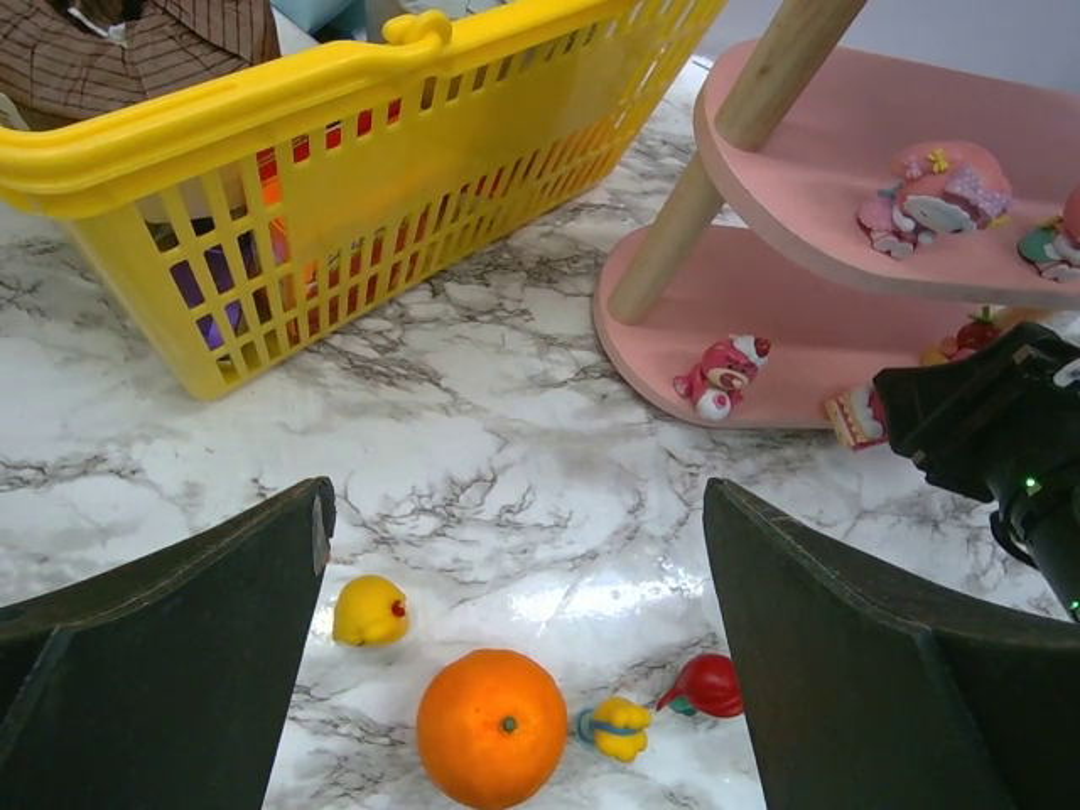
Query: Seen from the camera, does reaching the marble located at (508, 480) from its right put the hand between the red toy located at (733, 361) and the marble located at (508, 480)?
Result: yes
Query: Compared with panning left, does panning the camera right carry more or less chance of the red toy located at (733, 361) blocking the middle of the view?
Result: more
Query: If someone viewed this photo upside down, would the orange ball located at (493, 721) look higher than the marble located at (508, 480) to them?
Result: yes
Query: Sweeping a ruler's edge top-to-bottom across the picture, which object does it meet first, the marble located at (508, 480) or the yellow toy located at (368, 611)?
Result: the marble
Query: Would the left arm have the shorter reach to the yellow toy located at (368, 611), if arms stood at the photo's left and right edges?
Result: yes
